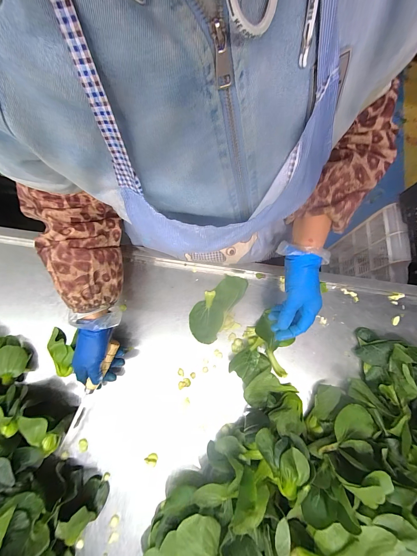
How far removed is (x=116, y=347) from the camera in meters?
0.425

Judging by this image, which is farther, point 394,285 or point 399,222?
point 399,222

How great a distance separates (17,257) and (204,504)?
56.7 centimetres

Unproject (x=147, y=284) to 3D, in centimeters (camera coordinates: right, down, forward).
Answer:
(-12.3, 1.3, 49.8)

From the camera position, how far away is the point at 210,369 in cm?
46.0

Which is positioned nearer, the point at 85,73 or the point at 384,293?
the point at 85,73

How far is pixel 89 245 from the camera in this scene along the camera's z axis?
371mm

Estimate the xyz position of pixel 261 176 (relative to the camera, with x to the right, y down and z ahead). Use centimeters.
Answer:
(4.9, -9.4, 23.0)

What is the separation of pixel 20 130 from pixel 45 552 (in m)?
0.563

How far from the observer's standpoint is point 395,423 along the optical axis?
0.374 meters

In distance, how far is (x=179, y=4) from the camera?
0.140 metres

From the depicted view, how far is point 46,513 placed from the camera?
37.0 centimetres

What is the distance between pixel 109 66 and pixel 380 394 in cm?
53.6

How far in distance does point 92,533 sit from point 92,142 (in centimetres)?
58.0

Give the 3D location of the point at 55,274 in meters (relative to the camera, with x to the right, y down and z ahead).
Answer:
(-0.217, -0.005, 0.353)

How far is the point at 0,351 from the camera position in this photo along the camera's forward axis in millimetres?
434

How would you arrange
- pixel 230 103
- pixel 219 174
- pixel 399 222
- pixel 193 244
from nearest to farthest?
1. pixel 230 103
2. pixel 219 174
3. pixel 193 244
4. pixel 399 222

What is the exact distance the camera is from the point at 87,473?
0.427m

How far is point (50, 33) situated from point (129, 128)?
0.062m

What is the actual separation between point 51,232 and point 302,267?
0.355 meters

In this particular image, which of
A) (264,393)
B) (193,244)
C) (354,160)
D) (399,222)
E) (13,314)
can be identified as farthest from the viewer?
(399,222)

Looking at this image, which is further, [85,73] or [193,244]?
[193,244]

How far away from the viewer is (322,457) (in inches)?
14.49
